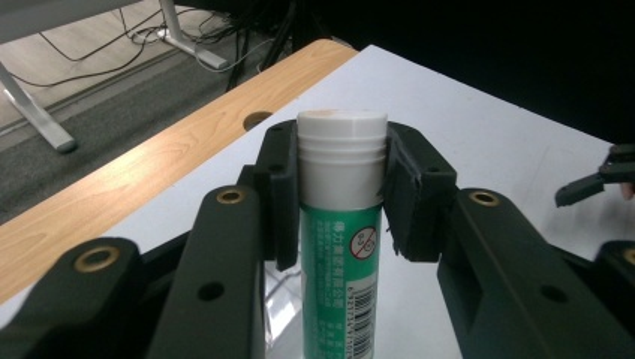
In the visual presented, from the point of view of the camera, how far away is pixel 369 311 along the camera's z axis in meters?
0.095

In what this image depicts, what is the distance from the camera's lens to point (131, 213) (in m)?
0.331

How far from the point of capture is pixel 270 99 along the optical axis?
46.6 cm

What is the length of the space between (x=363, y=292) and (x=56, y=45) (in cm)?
212.2

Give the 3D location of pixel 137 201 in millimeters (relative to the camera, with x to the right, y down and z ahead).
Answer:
(-191, 23, 341)

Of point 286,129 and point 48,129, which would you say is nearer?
point 286,129

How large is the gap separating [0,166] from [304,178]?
1.492 meters

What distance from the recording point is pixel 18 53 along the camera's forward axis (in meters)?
1.551

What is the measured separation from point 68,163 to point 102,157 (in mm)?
111

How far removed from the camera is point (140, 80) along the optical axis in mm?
1478

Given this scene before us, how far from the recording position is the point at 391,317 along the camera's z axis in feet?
0.859

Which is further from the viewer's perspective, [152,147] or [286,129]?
[152,147]

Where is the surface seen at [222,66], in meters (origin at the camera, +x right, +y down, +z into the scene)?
(-0.458, -0.545, 1.557)

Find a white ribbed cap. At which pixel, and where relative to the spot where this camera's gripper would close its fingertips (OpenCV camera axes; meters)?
[342, 163], offset (0.002, 0.000, -0.022)

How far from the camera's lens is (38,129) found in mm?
1199

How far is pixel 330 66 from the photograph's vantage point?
0.531 metres

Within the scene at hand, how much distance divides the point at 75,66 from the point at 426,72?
1690mm

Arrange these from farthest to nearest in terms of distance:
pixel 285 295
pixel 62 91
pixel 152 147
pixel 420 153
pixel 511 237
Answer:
pixel 62 91 → pixel 152 147 → pixel 285 295 → pixel 420 153 → pixel 511 237
